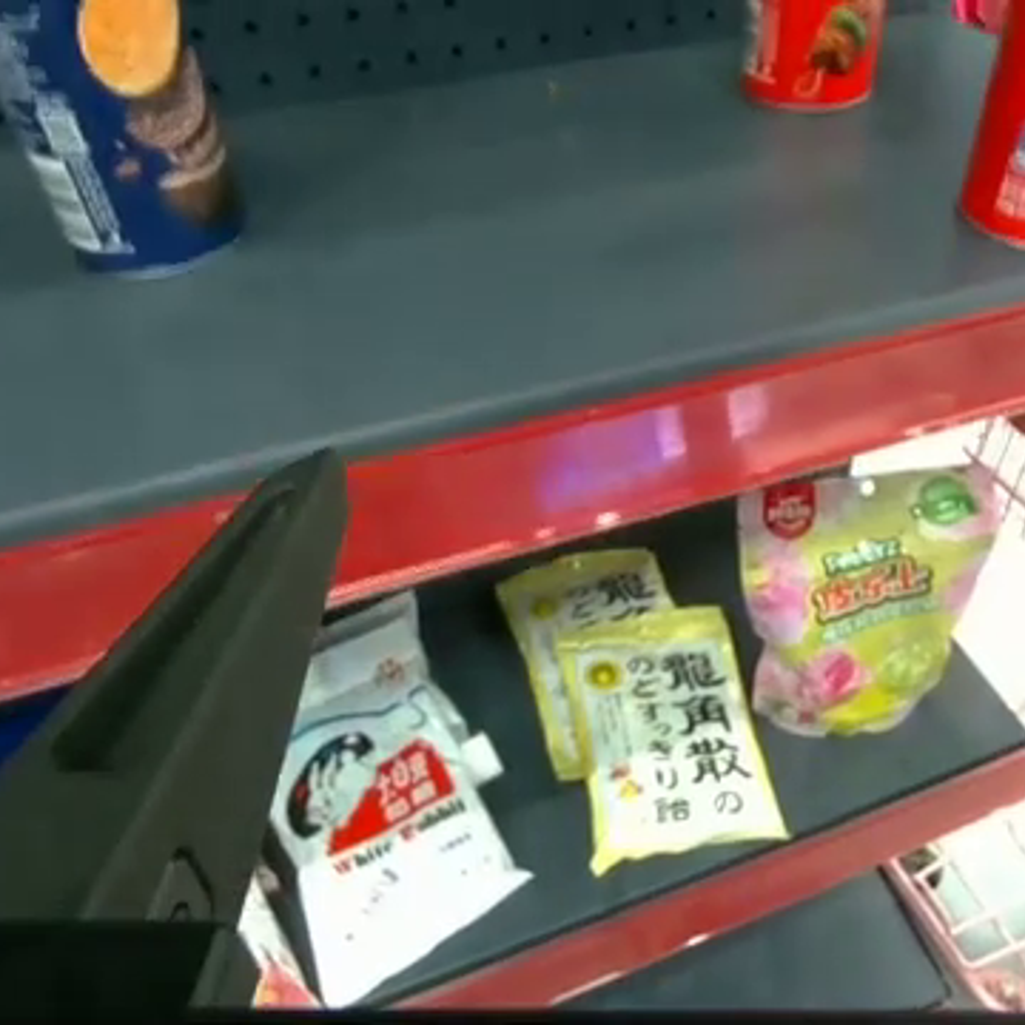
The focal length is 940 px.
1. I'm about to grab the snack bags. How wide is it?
Approximately 11.6 centimeters
